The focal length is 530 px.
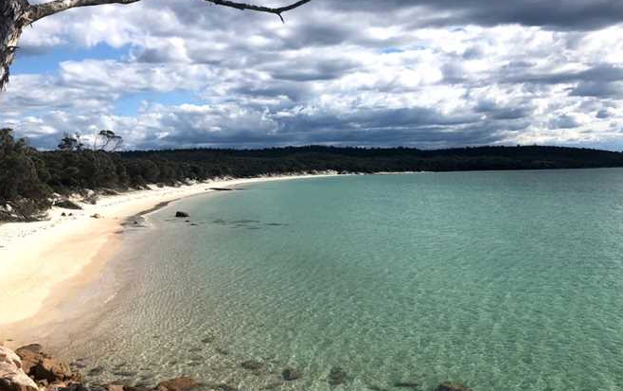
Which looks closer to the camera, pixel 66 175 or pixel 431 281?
pixel 431 281

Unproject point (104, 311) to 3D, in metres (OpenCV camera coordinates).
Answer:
(-6.27, 3.54, 16.00)

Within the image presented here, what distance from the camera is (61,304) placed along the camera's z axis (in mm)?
16630

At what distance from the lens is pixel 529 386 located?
35.9 ft

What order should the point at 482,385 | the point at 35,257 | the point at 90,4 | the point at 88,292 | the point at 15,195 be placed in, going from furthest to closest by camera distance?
the point at 15,195 → the point at 35,257 → the point at 88,292 → the point at 482,385 → the point at 90,4

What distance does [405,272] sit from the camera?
2326 cm

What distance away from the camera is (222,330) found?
47.3ft

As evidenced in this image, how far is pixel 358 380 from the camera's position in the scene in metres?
11.1

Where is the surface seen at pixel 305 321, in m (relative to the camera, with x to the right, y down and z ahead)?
(-0.18, 3.66, 15.31)

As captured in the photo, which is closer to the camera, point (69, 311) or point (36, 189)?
point (69, 311)

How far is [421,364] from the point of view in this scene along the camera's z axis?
1207 cm

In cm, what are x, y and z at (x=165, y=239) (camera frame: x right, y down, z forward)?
(-905, 271, 3274)

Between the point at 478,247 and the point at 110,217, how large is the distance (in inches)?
1147

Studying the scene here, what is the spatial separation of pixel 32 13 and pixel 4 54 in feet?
2.36

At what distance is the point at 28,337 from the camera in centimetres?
1335

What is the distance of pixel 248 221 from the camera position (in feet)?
147

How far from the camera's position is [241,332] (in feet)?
46.7

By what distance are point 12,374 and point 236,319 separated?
9.38 meters

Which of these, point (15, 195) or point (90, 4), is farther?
point (15, 195)

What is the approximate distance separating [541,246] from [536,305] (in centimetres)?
1492

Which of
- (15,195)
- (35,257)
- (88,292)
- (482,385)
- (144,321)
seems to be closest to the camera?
(482,385)

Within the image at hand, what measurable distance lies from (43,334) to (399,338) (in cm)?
925

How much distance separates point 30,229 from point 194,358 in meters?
23.2
